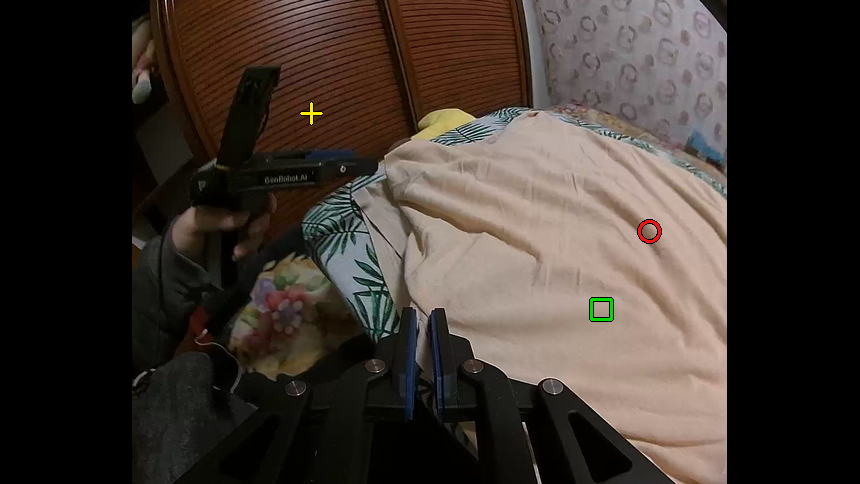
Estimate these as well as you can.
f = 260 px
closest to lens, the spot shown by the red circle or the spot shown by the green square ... the spot shown by the green square
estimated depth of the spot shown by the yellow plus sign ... 66 cm
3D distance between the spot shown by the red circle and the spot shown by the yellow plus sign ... 81 cm
